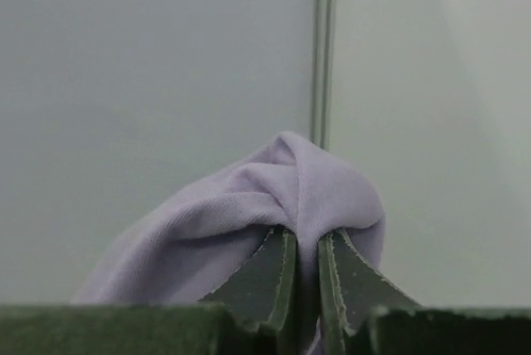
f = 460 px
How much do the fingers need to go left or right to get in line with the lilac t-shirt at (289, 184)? Left 0.2 inches.
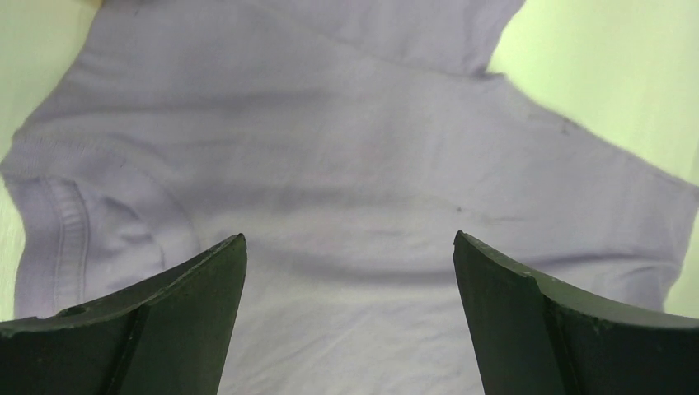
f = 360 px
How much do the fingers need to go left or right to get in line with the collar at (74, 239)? Left 5.8 inches.
